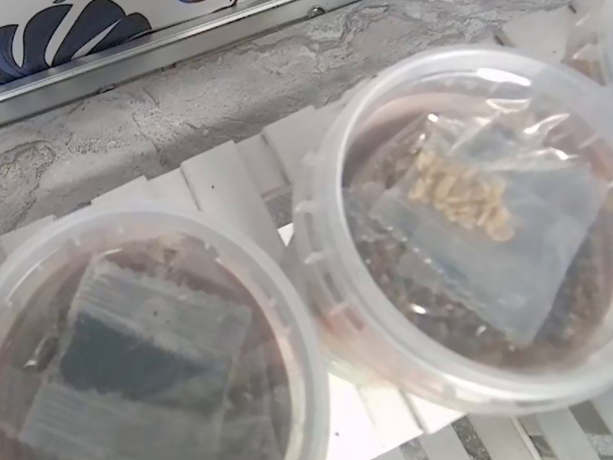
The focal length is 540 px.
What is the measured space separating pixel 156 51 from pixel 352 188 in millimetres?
456

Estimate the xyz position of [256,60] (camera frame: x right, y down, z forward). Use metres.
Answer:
(-0.052, -0.153, 0.534)

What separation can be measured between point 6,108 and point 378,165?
1.487ft

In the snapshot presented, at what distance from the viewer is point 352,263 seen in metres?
0.11

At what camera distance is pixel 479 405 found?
0.12 m

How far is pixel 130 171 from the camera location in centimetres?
46.3

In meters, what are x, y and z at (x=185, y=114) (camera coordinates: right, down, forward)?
(-0.113, -0.101, 0.496)

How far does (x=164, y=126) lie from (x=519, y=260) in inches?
16.27

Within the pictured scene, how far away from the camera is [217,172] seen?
17.9 cm

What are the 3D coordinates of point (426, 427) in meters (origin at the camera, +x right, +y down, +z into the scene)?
(0.031, 0.052, 0.170)

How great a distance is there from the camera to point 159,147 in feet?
1.57

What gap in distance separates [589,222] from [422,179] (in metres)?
0.03

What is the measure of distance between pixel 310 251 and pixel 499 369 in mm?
37

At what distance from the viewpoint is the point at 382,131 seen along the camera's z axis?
123 millimetres

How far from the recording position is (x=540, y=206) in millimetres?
127

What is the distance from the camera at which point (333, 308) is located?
0.11 metres

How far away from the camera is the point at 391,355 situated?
10.9 cm
